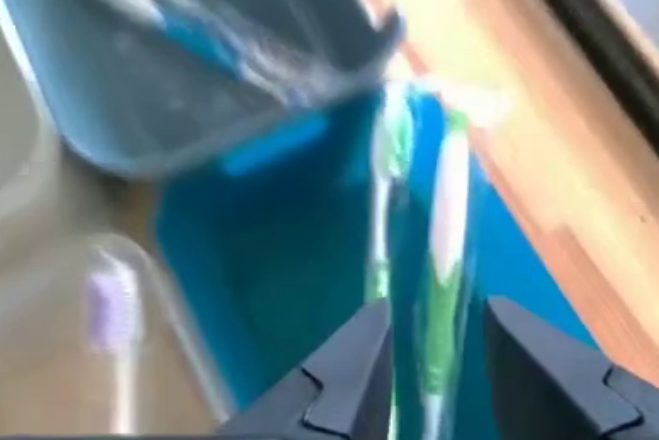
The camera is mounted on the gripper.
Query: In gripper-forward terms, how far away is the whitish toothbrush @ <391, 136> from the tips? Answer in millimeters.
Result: About 125 mm.
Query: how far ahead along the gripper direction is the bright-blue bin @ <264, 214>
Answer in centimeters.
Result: About 15.6 cm.
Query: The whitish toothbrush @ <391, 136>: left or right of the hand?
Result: Left.
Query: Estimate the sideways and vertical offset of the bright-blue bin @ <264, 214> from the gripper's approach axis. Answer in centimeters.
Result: Left by 7.4 cm, then down by 3.5 cm.
